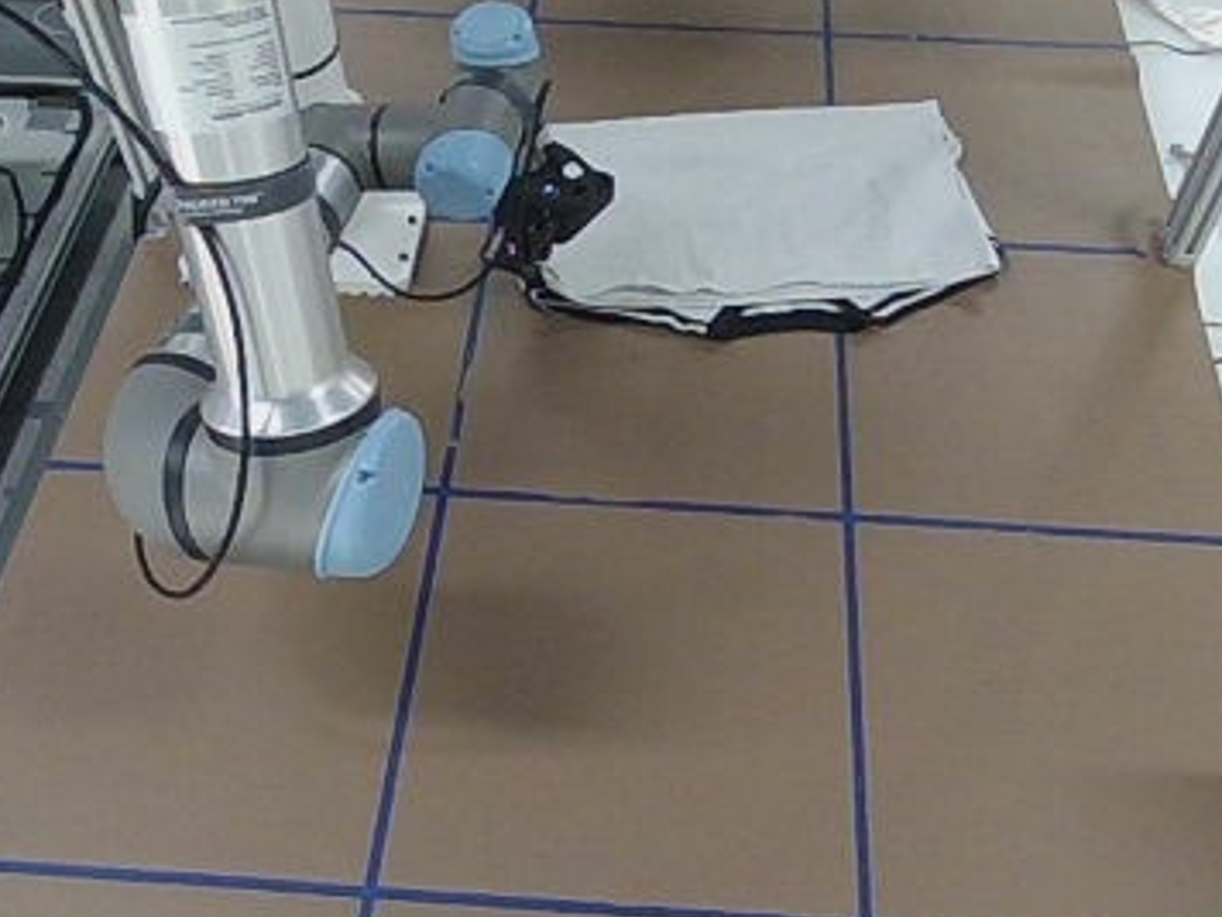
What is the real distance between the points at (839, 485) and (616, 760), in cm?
37.3
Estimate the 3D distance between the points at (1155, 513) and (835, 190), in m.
0.542
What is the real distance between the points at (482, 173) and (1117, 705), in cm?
72.0
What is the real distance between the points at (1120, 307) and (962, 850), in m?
0.682
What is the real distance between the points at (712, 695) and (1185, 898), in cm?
41.6
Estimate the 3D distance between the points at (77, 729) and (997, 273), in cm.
105.8
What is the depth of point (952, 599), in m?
1.186
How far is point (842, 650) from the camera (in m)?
1.153
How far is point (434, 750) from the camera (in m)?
1.093
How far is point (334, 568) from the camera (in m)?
0.850
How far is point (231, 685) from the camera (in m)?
1.130
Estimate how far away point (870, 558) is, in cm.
121.4
